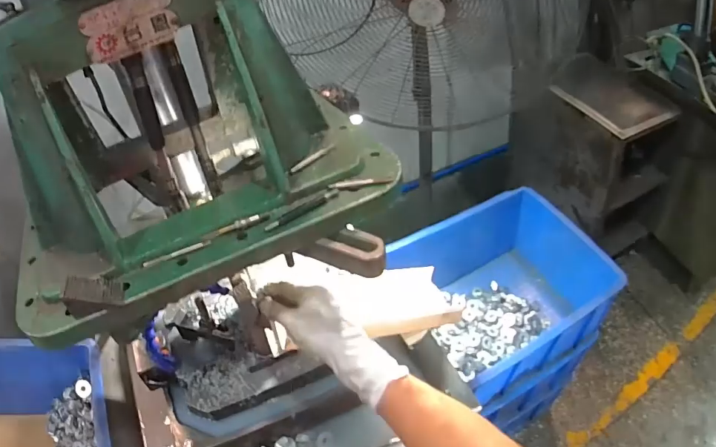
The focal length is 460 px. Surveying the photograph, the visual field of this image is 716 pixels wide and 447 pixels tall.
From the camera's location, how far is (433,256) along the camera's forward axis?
1059 millimetres

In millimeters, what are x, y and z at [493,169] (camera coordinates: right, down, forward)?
(521, -208, 1680)

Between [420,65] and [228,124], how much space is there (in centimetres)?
65.2

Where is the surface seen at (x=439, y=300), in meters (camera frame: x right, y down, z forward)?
(0.126, 0.113, 0.680)

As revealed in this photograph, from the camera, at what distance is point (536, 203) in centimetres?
103.3

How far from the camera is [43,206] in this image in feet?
1.106

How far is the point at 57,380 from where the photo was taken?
63.6 cm

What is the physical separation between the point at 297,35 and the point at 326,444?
857mm

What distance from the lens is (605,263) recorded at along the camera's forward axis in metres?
0.884

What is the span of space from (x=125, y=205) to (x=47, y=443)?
0.535 metres

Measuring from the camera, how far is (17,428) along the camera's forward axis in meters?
0.626

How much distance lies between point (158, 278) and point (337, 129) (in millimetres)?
243

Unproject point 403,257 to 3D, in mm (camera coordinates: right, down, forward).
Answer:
(103, 75, 1023)

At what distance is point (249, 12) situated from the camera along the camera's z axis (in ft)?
1.105

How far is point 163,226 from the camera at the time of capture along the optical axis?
363mm

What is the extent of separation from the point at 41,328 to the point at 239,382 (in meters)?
0.294

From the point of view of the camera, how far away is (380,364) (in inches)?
17.63
